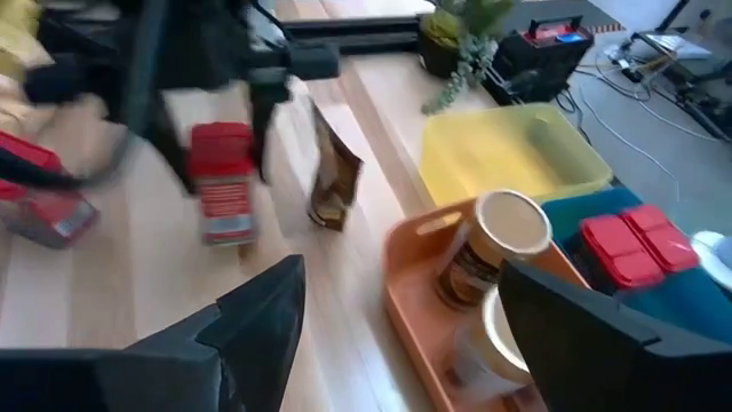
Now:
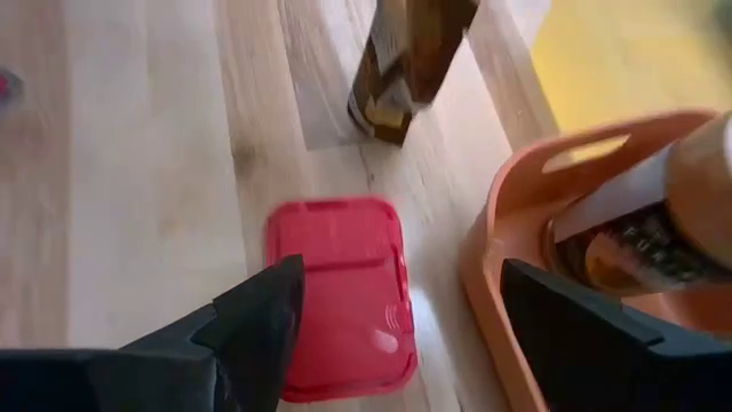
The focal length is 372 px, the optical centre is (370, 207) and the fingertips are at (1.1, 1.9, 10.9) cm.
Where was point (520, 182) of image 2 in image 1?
[405, 241]
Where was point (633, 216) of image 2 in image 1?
[459, 253]
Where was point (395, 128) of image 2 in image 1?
[336, 220]
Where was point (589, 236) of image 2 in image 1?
[448, 269]
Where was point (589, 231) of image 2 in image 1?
[448, 266]
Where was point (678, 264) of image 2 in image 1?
[483, 272]
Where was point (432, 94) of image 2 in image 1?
[352, 199]
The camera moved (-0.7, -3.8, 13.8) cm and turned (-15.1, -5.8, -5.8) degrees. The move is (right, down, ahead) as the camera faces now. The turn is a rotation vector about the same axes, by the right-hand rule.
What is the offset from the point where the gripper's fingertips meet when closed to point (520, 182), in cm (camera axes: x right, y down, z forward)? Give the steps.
Same point in image 1: (405, 241)
Lens distortion: small
Without the rotation = (405, 241) rotated by (15.1, 5.8, 5.8) degrees = (445, 148)
Disparity in x = 445 - 520 = -75 px
Pixels from centre = 445 - 370 = 75 px
Depth = (focal length * move right - pixels from centre * move ahead) / disparity = (372 * (-0.7) - 75 * 13.8) / (-75) = (-260.4 - 1035) / (-75) = -1295.4 / (-75) = 17.3 cm
Right of the camera = (x - centre x) * depth / focal length = (520 - 370) * 17.3 / 372 = 7.0 cm
Down from the camera = (y - centre y) * depth / focal length = (182 - 207) * 17.3 / 372 = -1.2 cm
Offset = (right, down, depth) - fingertips = (7.0, -1.2, 17.3) - (1.1, 1.9, 10.9) = (5.9, -3.1, 6.4) cm
Between the fingers? no
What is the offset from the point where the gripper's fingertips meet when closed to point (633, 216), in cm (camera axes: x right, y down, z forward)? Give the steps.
Same point in image 1: (459, 253)
Lens distortion: small
Without the rotation = (459, 253) rotated by (15.1, 5.8, 5.8) degrees = (500, 165)
Disparity in x = 500 - 633 = -133 px
Pixels from centre = 500 - 370 = 130 px
Depth = (focal length * move right - pixels from centre * move ahead) / disparity = (372 * (-0.7) - 130 * 13.8) / (-133) = (-260.4 - 1794) / (-133) = -2054.4 / (-133) = 15.4 cm
Right of the camera = (x - centre x) * depth / focal length = (633 - 370) * 15.4 / 372 = 10.9 cm
Down from the camera = (y - centre y) * depth / focal length = (216 - 207) * 15.4 / 372 = 0.4 cm
Offset = (right, down, depth) - fingertips = (10.9, 0.4, 15.4) - (1.1, 1.9, 10.9) = (9.8, -1.5, 4.5) cm
Between the fingers? no
